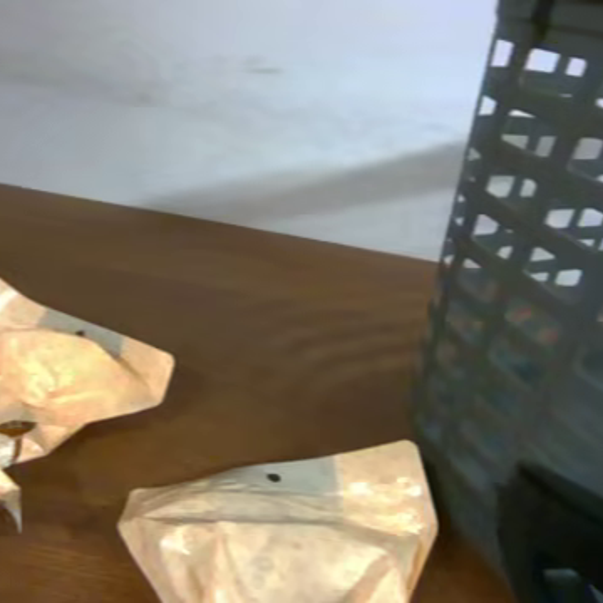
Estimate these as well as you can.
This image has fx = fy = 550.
Operator: Operator check: the beige packet located at [305, 530] left or right of TCP?
Robot: right
Operator: What is the projected distance from the fingertips to the beige packet located at [305, 530] along the approach direction, in centimeters?
Robot: 9.2
Operator: Tell me whether the hand should shift up or down, as the wrist camera sees it, to point at the beige packet located at [305, 530].
Robot: down
